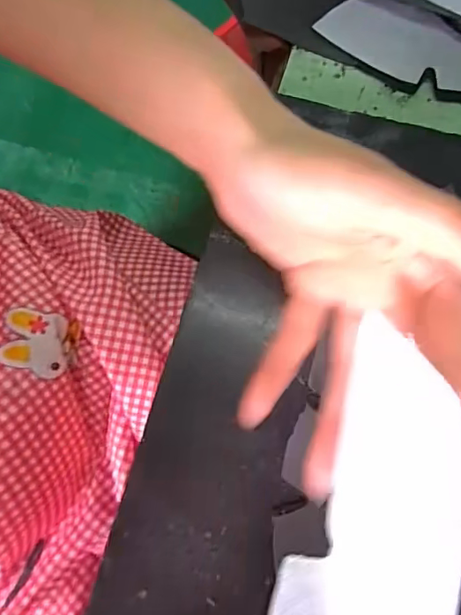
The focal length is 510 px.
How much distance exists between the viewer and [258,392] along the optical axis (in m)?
0.21

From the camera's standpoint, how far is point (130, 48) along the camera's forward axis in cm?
19.4

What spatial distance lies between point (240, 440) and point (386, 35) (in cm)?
27.0

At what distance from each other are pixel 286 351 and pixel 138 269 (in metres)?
0.21

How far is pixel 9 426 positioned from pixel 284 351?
0.20m

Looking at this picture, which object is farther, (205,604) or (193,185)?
(193,185)

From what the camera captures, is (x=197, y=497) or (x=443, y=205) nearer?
(x=443, y=205)

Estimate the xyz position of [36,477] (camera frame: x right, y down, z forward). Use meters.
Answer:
(-0.112, 0.097, 0.360)

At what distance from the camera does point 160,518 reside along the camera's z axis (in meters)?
0.28

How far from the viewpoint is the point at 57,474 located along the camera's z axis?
0.38m

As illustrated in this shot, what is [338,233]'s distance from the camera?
0.16 meters

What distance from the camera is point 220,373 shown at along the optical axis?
0.931ft

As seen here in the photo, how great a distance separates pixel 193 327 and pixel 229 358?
0.084 feet

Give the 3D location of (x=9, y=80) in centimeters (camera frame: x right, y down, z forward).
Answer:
(-49.3, -52.6, 119.7)

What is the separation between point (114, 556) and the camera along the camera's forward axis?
0.28 meters

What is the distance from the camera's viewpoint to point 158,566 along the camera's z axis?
27.5 cm

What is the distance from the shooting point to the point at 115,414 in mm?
387

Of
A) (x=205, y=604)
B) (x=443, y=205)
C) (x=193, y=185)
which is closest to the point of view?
(x=443, y=205)

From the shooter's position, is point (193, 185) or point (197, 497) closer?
point (197, 497)

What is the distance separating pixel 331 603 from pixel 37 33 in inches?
10.06

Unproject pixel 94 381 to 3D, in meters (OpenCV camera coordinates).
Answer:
(-0.088, 0.046, 0.388)

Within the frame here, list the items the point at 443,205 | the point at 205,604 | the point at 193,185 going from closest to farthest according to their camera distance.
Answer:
the point at 443,205 < the point at 205,604 < the point at 193,185

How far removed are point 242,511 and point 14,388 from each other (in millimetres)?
163
